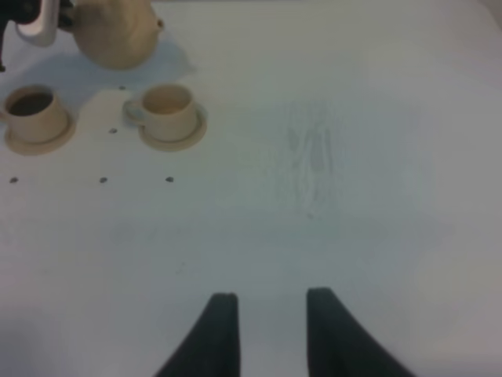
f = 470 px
**Question:** how should u move the fingers to reach the teapot @ <115, 31> (side, height, depth)
Roughly is fine.
**Answer:** left by 5 inches, up by 2 inches and forward by 15 inches

**Question:** The handle @ <131, 109> — depth? Roughly is fine.
**Answer:** roughly 20 inches

**Question:** The gripper needs to line up with the handle @ <131, 109>; what side-to-side move does that take? Roughly is fine.
**Answer:** left by 5 inches

